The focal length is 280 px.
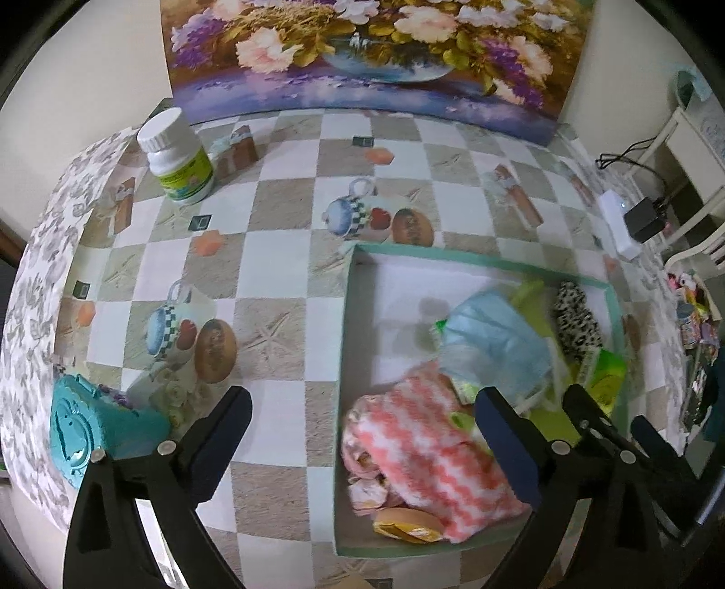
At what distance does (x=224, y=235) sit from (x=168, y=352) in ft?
0.397

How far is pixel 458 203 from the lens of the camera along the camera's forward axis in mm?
265

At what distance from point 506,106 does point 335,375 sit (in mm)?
433

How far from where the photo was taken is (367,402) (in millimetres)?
174

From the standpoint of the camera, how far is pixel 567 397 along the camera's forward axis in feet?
0.431

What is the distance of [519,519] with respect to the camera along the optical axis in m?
0.168

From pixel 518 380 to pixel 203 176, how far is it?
33.2cm

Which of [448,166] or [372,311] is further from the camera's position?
[448,166]

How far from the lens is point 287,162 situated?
27.1cm

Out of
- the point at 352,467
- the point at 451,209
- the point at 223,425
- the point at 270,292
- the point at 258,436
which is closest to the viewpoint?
the point at 223,425

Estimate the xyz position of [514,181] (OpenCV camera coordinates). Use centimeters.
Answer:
(19.3, -16.3, 28.5)

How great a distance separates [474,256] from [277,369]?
7.19 inches

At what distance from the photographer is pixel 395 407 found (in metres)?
0.164

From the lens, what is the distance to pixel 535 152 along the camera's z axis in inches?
12.69

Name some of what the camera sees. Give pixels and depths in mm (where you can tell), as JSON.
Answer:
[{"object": "large flower painting", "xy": [375, 59]}, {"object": "bench", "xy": [281, 344], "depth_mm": 212}, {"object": "green label", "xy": [186, 178], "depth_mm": 212}, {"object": "pink-and-white zigzag towel", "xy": [434, 458], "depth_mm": 163}]

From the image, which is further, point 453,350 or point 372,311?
point 372,311

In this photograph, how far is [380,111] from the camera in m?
0.315

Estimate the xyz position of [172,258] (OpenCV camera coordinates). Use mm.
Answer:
(-188, -53, 227)
